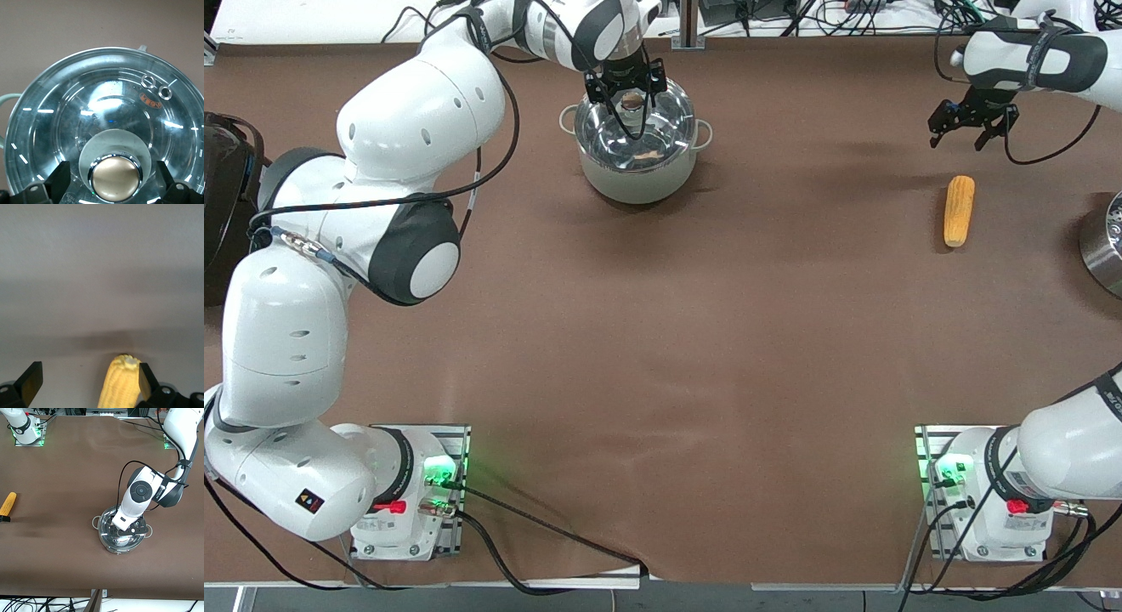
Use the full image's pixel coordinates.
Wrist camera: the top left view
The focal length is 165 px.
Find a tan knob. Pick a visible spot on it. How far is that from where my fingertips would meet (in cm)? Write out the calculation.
Where the fingertips would meet: at (112, 166), depth ≈ 16.4 cm
Tan knob: at (115, 179), depth ≈ 13.7 cm
Forward = object depth - fingertip depth = 13.7 - 16.4 = -2.7 cm
Right of the fingertips ≈ 0.3 cm
Down from the fingertips ≈ 0.1 cm
Total distance = √(forward² + right² + down²) = √((-2.7)² + 0.3² + 0.1²) = 2.7 cm
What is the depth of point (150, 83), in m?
0.19
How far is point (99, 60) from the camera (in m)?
0.18
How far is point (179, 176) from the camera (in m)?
0.21
